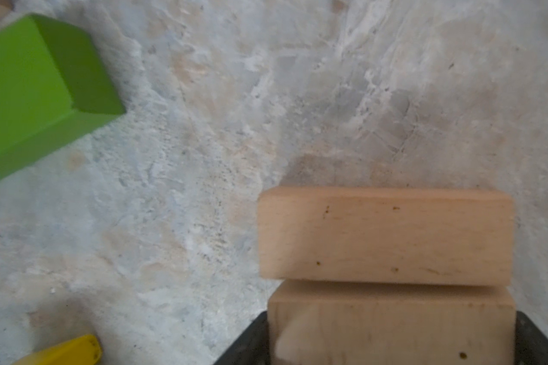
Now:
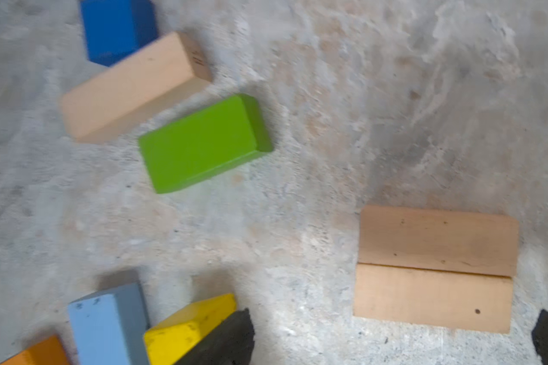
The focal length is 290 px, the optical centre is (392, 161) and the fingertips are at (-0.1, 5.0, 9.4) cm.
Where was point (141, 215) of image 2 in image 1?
out of view
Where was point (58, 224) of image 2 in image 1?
out of view
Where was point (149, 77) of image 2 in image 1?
out of view
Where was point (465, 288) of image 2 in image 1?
[440, 321]
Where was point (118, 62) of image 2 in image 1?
out of view
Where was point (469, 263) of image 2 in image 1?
[436, 271]
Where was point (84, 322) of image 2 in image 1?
out of view
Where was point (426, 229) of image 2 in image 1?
[365, 221]
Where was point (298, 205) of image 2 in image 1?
[174, 194]
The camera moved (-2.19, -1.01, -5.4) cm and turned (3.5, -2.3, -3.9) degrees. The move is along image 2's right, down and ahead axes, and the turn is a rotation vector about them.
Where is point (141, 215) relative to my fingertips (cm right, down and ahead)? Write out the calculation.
Same point in image 1: out of view, so can't triangulate
Depth ≈ 16.6 cm
Right of the camera ≈ -14.4 cm
Down from the camera ≈ 2.8 cm
Offset = (right, down, depth) - fingertips = (-14.4, 2.8, 16.6) - (-0.1, 5.0, 9.4) = (-14.3, -2.2, 7.2) cm
Between the fingers? no
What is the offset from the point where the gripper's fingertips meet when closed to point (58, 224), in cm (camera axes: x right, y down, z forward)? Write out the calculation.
Same point in image 1: out of view, so can't triangulate
Depth ≈ 17.1 cm
Right of the camera ≈ -19.8 cm
Down from the camera ≈ 3.4 cm
Offset = (right, down, depth) - fingertips = (-19.8, 3.4, 17.1) - (-0.1, 5.0, 9.4) = (-19.7, -1.6, 7.7) cm
Between the fingers? no
